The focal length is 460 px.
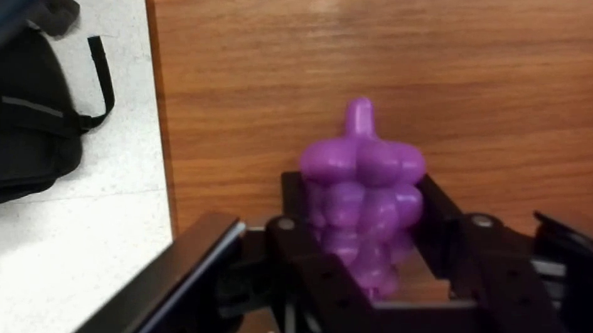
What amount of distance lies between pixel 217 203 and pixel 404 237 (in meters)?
0.074

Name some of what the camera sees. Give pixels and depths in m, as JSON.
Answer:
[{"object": "pale floor", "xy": [36, 243], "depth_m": 0.949}]

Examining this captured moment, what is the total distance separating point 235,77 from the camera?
0.586 feet

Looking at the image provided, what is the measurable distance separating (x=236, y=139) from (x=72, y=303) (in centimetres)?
95.1

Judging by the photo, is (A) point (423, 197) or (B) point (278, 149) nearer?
(A) point (423, 197)

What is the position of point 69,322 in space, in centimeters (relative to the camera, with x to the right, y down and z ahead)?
(-48.0, 32.9, 97.2)

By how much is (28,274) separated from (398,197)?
3.367ft

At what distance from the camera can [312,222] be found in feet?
0.507

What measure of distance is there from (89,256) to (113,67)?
15.64 inches

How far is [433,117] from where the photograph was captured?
0.176 metres

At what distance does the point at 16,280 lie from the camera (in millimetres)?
959

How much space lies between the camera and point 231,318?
0.120 m

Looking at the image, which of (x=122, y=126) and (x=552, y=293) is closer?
(x=552, y=293)

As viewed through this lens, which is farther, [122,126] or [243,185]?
[122,126]

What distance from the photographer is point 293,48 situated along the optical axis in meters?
0.176

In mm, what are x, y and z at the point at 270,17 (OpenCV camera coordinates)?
(-10, -57, 175)

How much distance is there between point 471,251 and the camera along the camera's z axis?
10.8 cm

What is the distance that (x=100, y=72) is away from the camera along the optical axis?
92.6 centimetres
